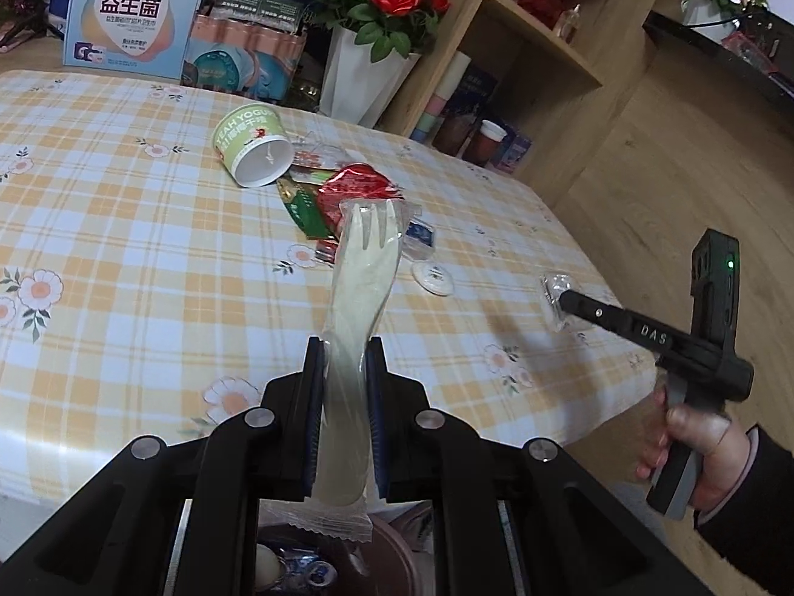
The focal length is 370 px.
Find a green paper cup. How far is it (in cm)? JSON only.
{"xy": [252, 144], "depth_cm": 35.5}
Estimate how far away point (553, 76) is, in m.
0.814
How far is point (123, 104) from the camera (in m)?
0.438
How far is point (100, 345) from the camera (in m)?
0.213
